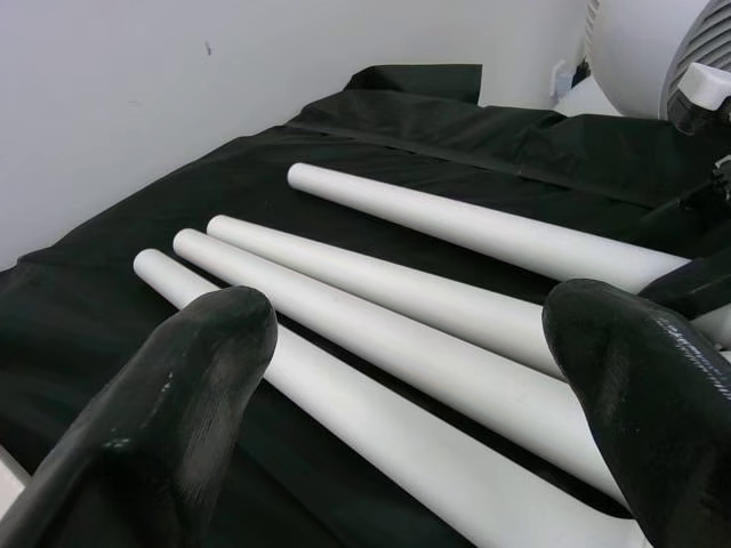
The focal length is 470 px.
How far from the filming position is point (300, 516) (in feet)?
0.65

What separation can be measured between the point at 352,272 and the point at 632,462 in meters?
0.24

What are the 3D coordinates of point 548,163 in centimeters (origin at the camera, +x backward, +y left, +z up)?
(-39.0, -15.0, 9.0)

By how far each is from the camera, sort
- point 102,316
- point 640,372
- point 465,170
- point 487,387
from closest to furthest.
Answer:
point 640,372
point 487,387
point 102,316
point 465,170

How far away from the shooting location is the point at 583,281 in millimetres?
90

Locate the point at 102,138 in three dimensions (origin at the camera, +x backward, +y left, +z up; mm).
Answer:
(-450, 261, 128)

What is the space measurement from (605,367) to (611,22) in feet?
1.55

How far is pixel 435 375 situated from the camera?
0.23 meters

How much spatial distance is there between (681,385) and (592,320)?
2.2 centimetres

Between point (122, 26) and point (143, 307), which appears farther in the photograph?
point (122, 26)

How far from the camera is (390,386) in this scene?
0.24 metres

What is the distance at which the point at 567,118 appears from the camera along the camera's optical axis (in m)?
0.44

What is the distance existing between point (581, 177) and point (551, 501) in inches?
10.83

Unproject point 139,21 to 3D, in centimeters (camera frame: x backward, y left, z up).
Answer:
(-44.7, 22.3, 24.1)

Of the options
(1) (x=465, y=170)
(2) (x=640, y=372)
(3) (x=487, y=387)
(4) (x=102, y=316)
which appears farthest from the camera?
(1) (x=465, y=170)

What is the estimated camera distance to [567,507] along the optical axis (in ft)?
0.54

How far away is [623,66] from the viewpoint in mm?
441

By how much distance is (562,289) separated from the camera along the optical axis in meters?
0.09

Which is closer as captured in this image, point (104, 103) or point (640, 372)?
point (640, 372)

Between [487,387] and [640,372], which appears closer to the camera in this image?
[640,372]

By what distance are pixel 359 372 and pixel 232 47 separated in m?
0.45

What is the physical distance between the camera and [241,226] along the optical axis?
36.7 centimetres

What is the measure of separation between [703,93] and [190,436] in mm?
260
